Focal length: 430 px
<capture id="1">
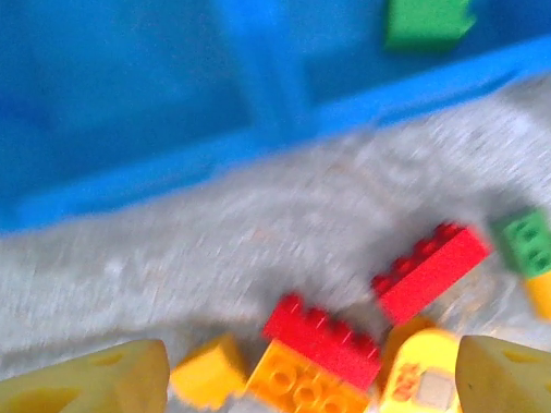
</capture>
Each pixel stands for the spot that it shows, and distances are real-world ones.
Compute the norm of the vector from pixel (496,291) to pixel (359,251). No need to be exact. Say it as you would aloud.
Eight centimetres.

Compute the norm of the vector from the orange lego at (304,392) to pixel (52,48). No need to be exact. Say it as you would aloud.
Twenty-six centimetres.

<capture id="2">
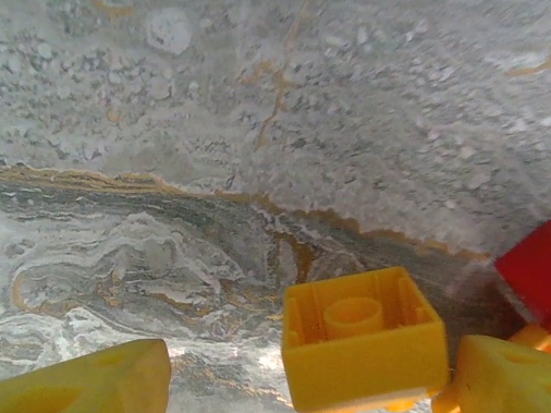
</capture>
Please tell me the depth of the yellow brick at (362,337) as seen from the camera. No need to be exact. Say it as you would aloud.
Eight centimetres.

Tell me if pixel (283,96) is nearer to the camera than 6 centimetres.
No.

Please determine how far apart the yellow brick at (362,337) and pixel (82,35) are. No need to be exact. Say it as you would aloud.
Nine centimetres.

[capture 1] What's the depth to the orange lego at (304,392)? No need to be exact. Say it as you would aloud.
Twenty-four centimetres.

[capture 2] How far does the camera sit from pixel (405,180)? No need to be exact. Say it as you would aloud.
Ten centimetres.

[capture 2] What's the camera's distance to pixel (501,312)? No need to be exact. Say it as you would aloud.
Eleven centimetres.

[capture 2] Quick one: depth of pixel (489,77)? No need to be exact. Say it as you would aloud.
Ten centimetres.

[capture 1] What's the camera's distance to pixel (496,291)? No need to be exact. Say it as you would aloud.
Twenty-five centimetres.

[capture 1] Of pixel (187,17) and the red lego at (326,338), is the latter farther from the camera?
No.

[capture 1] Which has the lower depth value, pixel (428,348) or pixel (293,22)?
Pixel (428,348).

